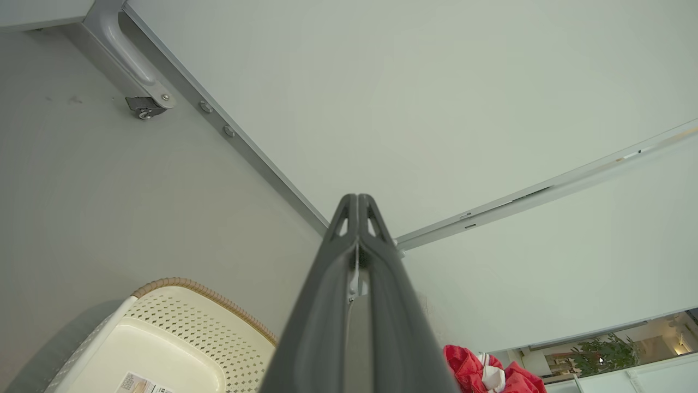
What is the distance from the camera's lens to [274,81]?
0.61m

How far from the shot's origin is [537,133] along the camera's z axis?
647mm

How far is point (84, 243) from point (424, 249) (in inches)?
33.85

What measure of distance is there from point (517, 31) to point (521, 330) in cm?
124.1

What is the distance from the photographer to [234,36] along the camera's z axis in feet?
1.84

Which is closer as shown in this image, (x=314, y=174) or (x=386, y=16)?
(x=386, y=16)

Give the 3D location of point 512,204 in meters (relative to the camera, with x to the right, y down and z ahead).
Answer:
(0.484, 0.049, 0.787)

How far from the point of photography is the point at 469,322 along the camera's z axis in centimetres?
117.2

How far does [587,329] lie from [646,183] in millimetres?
795

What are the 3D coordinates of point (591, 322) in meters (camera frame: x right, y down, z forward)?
(1.053, 0.585, 1.110)

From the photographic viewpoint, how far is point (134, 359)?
37.4 cm

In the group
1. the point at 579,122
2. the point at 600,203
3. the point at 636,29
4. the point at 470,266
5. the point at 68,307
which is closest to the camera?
the point at 68,307

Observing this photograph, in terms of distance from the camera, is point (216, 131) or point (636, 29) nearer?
point (636, 29)

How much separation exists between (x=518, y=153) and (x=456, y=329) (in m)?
0.91

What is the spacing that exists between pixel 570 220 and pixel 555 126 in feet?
1.13

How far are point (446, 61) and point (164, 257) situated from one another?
0.68 meters

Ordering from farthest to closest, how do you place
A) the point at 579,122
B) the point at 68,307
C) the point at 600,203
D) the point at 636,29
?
the point at 600,203 > the point at 579,122 > the point at 636,29 > the point at 68,307

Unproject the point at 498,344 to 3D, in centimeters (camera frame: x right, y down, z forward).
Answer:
(72.2, 75.5, 126.4)

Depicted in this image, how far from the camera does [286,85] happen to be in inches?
24.36

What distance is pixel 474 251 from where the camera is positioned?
0.91 meters

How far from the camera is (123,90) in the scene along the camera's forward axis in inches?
20.68

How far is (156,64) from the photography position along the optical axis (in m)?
0.62

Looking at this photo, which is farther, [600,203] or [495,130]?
[600,203]
